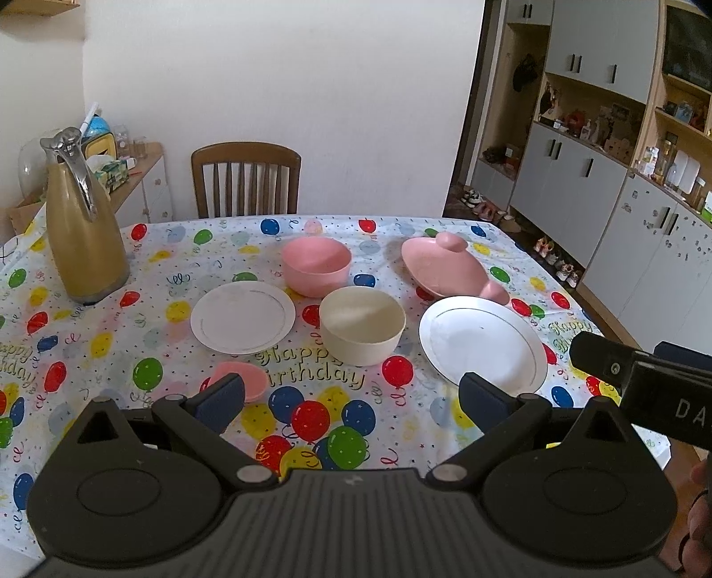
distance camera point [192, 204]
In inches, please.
~50.2 inches.
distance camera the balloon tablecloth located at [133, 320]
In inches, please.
~16.8 inches.
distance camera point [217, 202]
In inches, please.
~50.5 inches.
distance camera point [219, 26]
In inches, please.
~33.3 inches.
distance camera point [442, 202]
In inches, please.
~62.6 inches.
